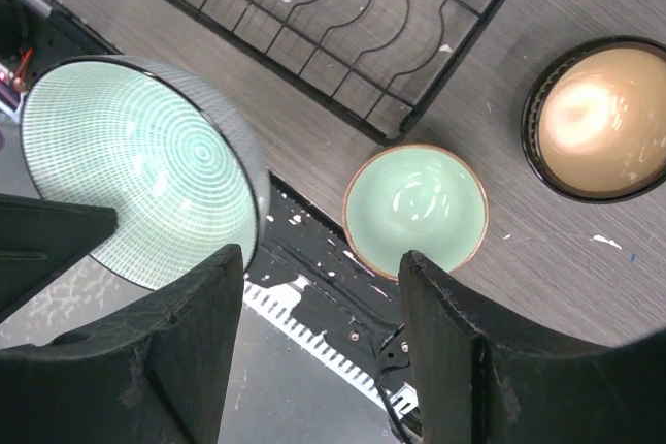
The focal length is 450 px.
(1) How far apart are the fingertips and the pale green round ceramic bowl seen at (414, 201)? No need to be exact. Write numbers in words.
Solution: Eleven inches.
